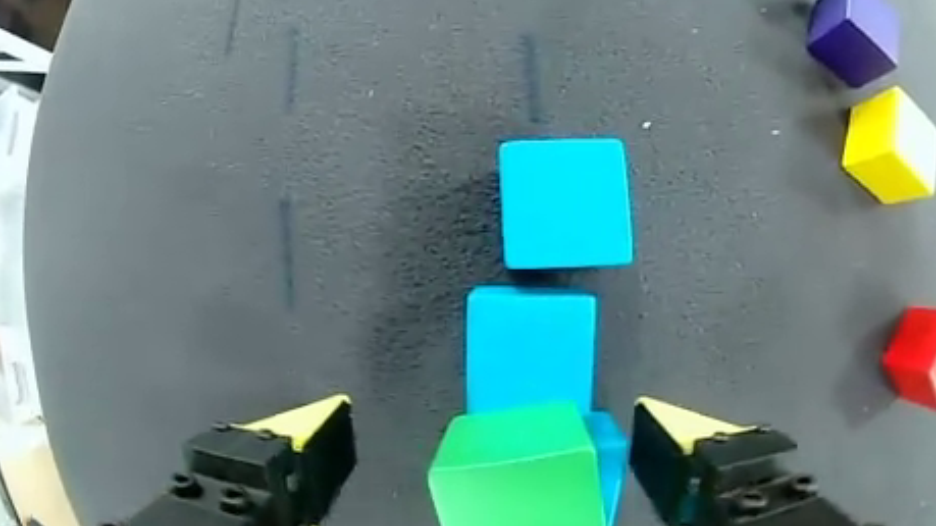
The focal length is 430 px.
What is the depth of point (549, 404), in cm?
9.3
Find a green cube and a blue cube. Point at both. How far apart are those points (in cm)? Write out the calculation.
Green cube: pixel (514, 471), depth ≈ 6.5 cm
Blue cube: pixel (567, 184), depth ≈ 9.6 cm
Difference in the image plane ≈ 5.4 cm
Depth difference = 9.6 − 6.5 = 3.1 cm
Total distance = √(difference in the image plane² + depth difference²) = √(5.4² + 3.1²) = 6.2 cm
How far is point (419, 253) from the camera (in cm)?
12.6
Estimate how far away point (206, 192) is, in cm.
13.1
